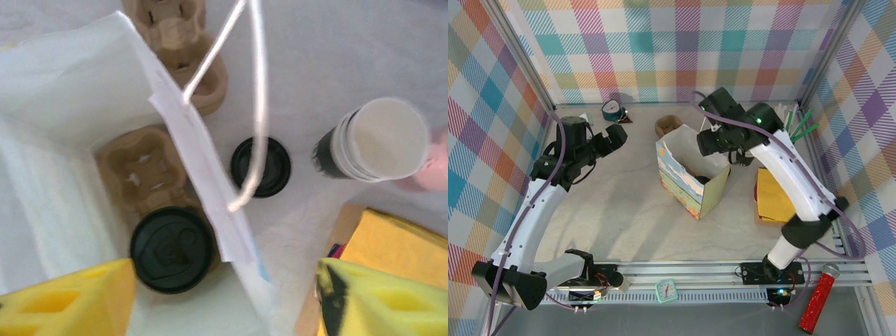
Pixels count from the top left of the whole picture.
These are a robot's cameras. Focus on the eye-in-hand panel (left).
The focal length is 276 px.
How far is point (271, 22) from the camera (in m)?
0.450
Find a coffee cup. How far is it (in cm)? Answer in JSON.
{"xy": [173, 247], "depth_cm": 27.8}
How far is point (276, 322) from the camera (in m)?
0.395
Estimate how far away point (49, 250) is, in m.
0.191
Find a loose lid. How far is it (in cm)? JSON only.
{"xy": [275, 169], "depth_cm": 40.5}
